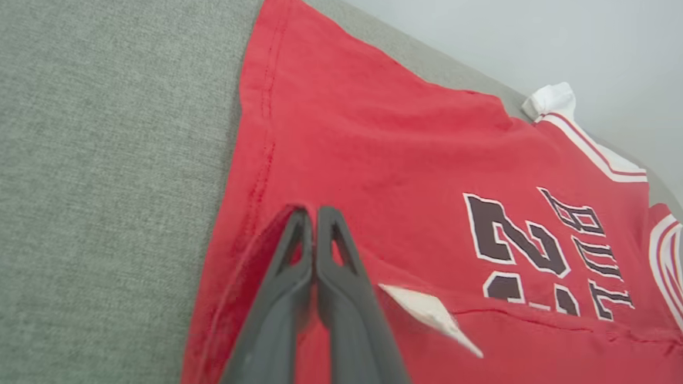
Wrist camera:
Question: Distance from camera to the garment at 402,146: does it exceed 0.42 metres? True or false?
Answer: False.

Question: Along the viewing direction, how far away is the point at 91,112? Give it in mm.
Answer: 135

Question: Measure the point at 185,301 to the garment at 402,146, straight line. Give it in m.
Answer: 0.157

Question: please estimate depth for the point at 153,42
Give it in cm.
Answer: 16.7

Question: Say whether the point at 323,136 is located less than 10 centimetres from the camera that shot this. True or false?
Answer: False.

